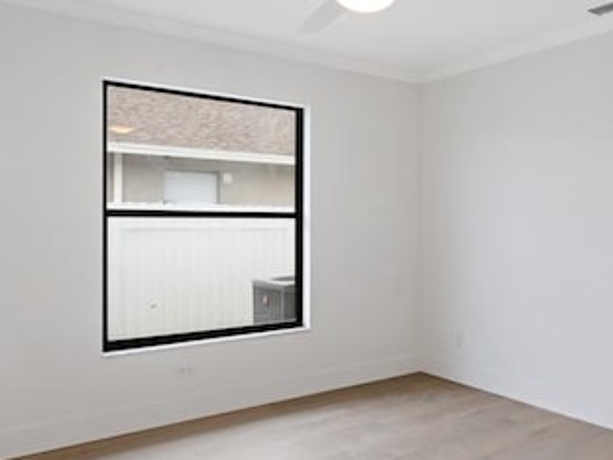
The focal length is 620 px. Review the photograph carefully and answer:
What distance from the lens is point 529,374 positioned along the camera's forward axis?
4165mm

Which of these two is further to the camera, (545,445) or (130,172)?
(130,172)

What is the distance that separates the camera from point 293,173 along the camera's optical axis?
4.73 metres

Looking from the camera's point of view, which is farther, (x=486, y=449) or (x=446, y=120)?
(x=446, y=120)

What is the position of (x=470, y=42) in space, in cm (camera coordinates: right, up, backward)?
(116, 132, -420)

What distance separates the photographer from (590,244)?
373 centimetres

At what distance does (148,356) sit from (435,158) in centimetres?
265

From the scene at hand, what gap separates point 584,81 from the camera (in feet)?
12.3

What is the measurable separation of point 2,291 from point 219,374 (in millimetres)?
1387

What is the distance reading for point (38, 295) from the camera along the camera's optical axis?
3.72 meters

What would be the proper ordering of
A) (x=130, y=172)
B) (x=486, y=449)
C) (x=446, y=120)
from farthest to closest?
(x=446, y=120) → (x=130, y=172) → (x=486, y=449)

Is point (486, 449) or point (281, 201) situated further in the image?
point (281, 201)

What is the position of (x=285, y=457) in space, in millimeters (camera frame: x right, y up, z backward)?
(-94, -1245, -3436)

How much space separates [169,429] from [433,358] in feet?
7.11

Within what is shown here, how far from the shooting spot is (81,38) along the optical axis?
3.81 m

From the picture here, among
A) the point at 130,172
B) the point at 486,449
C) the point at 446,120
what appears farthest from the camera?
the point at 446,120

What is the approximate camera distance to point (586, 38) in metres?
3.74

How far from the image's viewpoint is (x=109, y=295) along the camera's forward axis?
13.2 ft

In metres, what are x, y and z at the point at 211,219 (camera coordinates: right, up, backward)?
(-0.63, 0.07, -4.43)

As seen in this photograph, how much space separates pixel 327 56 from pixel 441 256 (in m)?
1.82

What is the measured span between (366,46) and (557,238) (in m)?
1.91

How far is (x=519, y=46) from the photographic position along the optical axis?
13.7ft

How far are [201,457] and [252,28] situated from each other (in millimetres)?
2627
